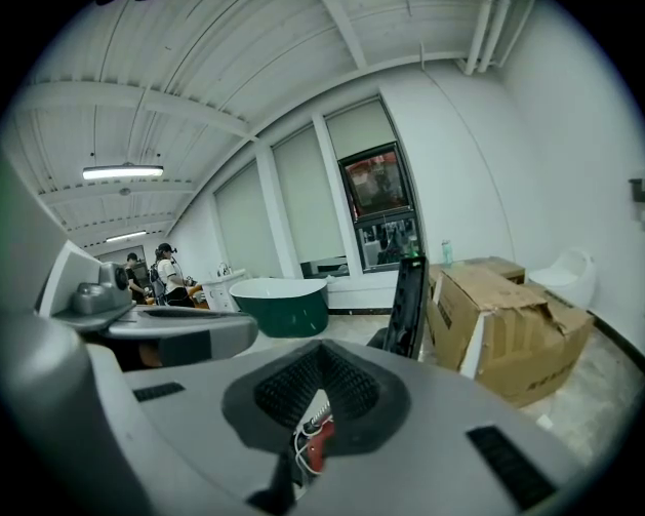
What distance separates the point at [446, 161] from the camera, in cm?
107.7 centimeters.
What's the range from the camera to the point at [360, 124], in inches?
Roughly 59.5 inches.
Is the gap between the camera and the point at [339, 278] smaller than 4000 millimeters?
yes
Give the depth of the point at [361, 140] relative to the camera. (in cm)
156.1 centimeters, roughly.
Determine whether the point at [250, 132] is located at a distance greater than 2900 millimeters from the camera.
no
